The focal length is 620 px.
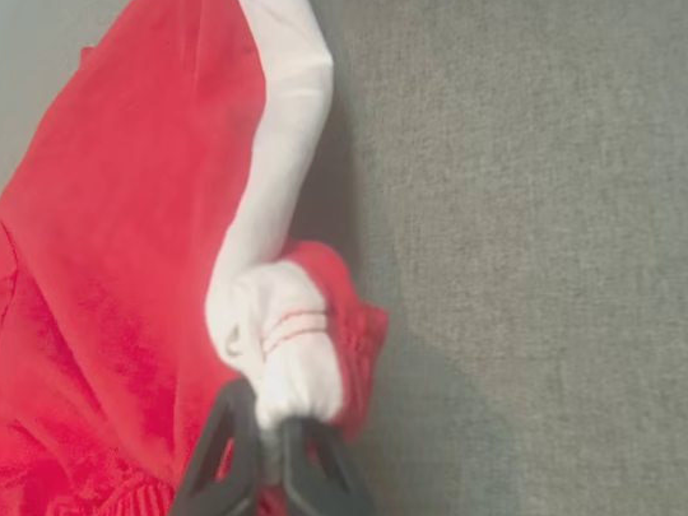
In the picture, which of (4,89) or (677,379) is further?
(4,89)

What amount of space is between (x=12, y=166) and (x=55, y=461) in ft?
0.748

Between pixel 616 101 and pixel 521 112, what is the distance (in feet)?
0.084

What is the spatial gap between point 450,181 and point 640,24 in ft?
0.237

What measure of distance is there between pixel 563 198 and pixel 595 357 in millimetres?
48

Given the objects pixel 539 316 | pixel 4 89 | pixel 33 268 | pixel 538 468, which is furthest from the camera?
pixel 4 89

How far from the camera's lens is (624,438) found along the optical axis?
0.141 metres

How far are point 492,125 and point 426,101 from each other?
0.090 ft

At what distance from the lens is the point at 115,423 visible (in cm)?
16.8

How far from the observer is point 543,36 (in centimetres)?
21.7

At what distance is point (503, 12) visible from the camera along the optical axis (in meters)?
0.231

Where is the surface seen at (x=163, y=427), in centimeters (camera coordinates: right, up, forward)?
(-4.9, -4.5, 16.2)

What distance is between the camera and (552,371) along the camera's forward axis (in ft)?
0.510

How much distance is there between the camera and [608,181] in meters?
0.180

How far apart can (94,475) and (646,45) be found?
204mm

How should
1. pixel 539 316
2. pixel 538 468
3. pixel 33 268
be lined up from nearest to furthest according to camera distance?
1. pixel 538 468
2. pixel 539 316
3. pixel 33 268

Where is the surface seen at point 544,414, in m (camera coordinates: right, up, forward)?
(0.047, -0.037, 0.150)

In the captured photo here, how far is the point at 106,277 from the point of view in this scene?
21.0 cm

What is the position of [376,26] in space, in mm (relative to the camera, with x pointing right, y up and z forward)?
(11, 87, 257)

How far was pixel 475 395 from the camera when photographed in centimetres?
15.8

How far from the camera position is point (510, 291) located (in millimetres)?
171

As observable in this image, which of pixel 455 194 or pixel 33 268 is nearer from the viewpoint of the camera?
pixel 455 194

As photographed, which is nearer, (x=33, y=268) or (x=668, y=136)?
(x=668, y=136)
